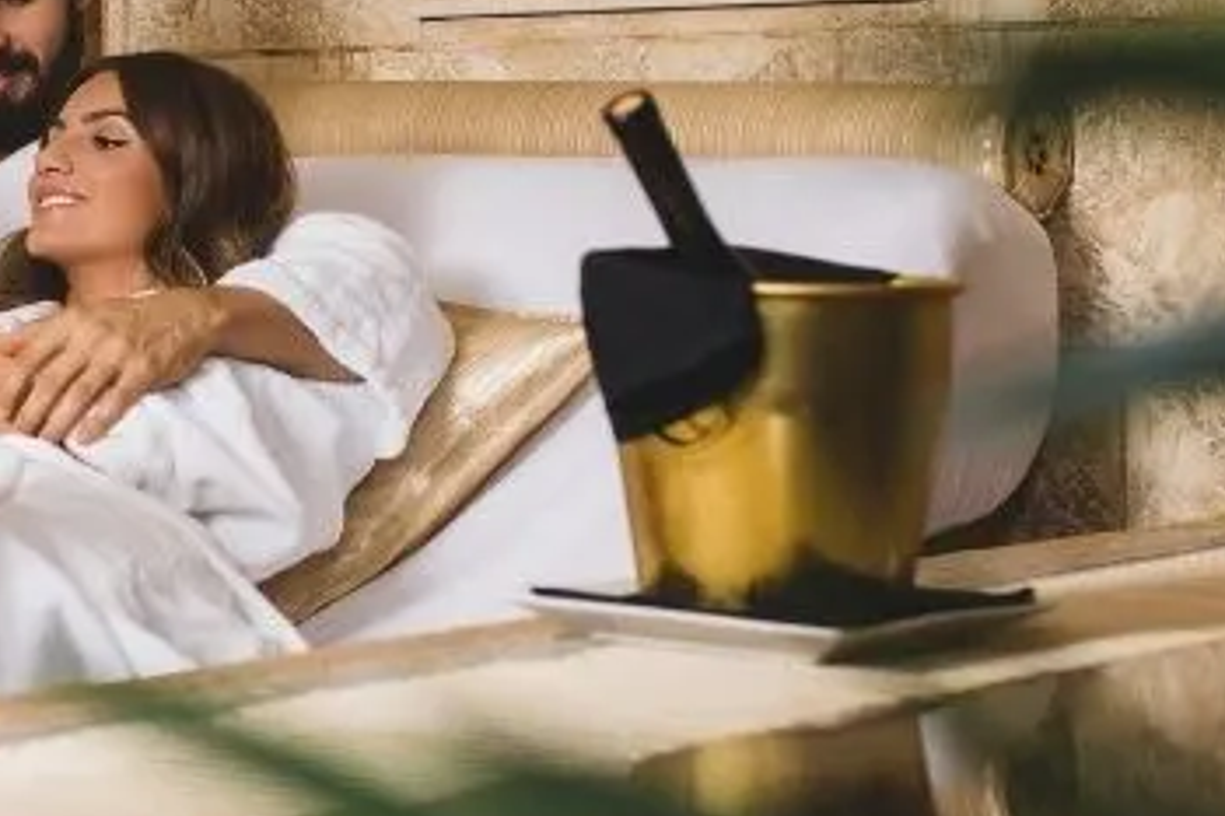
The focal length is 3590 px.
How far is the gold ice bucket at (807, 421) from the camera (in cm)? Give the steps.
Edges: (617, 442), (942, 440)
Actual span ≈ 15.3 cm
Span in the image = √((942 − 617)² + (442 − 440)²) = 325 px
Depth = focal length × actual span / span in the image = 3590 × 15.3 / 325 = 169.0 cm
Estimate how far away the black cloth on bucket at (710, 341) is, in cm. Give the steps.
Edges: (579, 298), (896, 280)
Actual span ≈ 15.0 cm
Span in the image = √((896 − 579)² + (298 − 280)²) = 318 px
Depth = focal length × actual span / span in the image = 3590 × 15.0 / 318 = 169.3 cm
